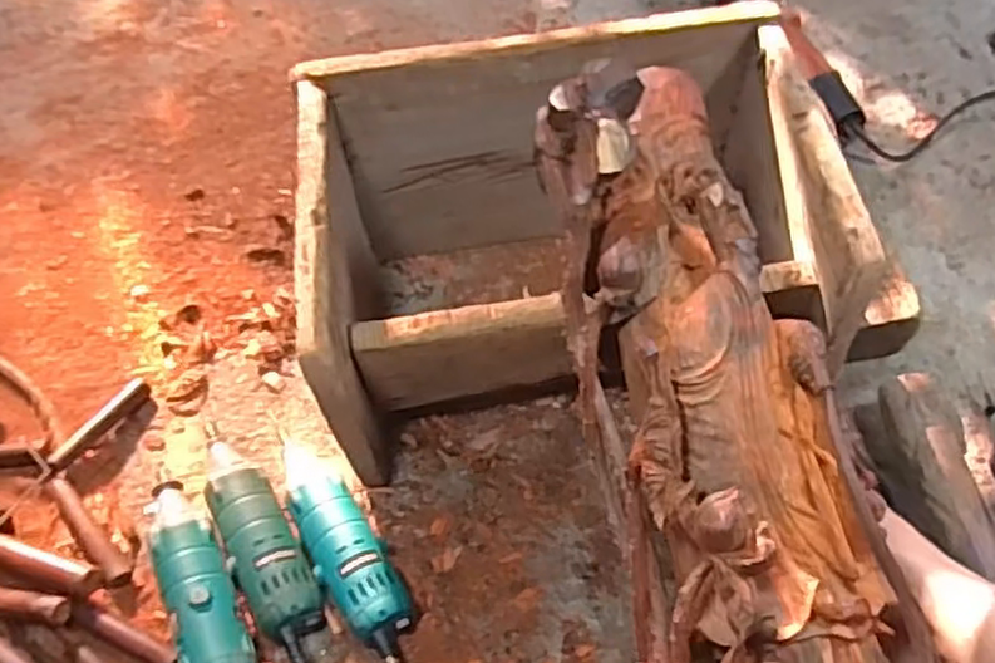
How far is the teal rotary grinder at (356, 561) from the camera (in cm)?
70.8
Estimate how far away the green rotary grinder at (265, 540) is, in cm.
71.0
